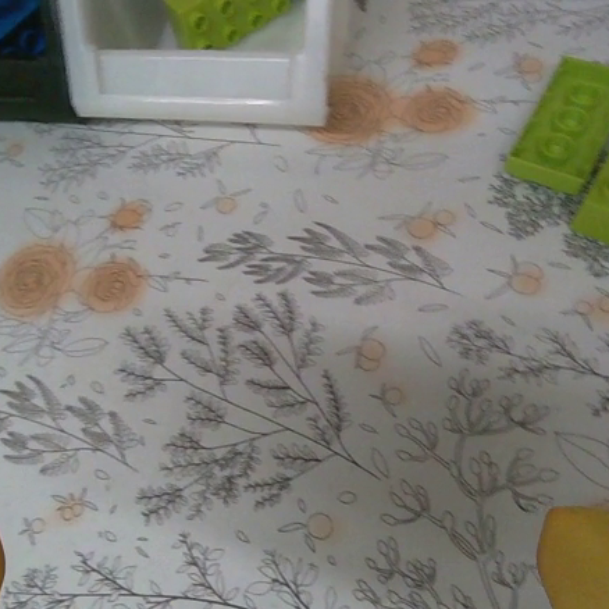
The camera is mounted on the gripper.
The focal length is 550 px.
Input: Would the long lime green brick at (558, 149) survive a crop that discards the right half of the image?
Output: no
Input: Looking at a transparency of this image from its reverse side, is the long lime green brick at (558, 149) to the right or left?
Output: left
